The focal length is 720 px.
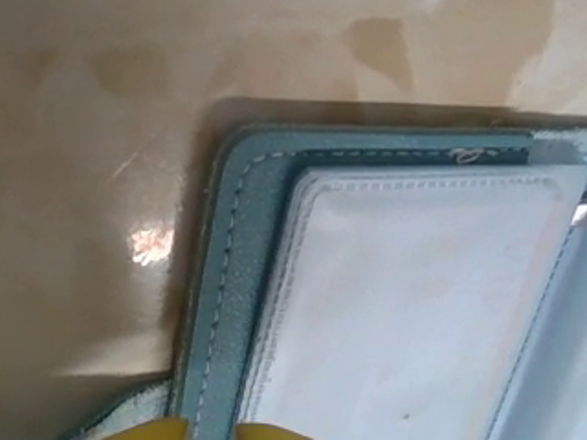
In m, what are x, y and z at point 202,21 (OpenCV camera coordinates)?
(-0.011, -0.024, 0.086)

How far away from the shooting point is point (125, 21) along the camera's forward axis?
8.1 centimetres

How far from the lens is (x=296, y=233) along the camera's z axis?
102 mm

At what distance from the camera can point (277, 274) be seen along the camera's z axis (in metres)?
0.10

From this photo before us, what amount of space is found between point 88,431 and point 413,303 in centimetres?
5.5

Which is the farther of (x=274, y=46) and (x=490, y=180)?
(x=490, y=180)

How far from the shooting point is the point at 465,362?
137 mm

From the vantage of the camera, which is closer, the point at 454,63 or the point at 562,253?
the point at 454,63

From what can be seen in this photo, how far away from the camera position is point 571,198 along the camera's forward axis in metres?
0.13

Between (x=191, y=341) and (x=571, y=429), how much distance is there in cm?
9.0

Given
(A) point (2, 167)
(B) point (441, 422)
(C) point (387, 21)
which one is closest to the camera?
(A) point (2, 167)

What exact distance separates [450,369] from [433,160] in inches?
1.70

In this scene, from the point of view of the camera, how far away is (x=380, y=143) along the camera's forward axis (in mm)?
106

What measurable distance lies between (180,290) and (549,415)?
0.09m

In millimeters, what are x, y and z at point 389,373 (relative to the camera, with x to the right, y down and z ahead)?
(16, 26, 127)

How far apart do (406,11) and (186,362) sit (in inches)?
2.34

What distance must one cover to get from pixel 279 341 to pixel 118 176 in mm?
37

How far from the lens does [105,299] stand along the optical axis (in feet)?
0.32

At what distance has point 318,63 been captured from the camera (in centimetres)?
9.8

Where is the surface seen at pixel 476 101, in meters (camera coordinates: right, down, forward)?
(0.029, -0.019, 0.118)

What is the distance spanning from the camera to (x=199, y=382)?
4.25 inches

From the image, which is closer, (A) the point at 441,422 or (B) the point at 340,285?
(B) the point at 340,285

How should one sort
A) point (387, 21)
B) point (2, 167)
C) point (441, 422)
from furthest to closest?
point (441, 422)
point (387, 21)
point (2, 167)
